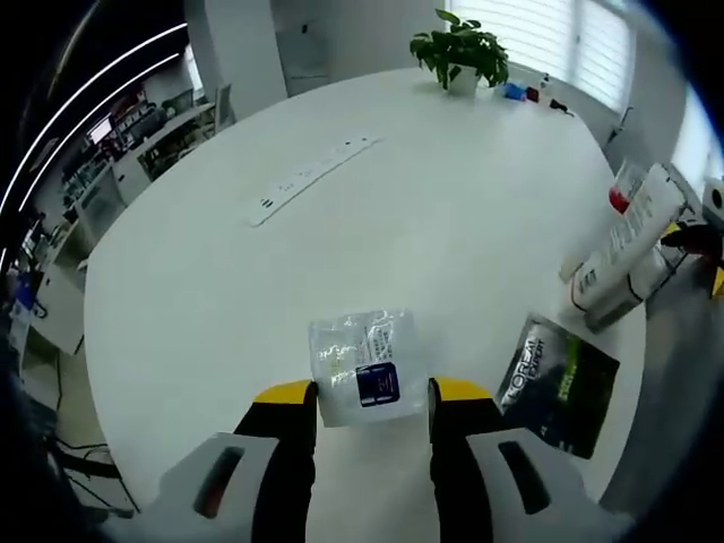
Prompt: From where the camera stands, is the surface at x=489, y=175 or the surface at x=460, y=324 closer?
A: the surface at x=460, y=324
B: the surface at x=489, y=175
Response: A

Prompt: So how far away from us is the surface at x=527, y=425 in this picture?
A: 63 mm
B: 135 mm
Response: B

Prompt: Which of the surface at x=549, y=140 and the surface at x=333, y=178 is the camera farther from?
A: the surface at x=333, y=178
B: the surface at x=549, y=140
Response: B

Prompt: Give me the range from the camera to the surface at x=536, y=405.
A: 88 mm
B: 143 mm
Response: B

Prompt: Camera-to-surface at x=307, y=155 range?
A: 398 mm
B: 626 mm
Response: A

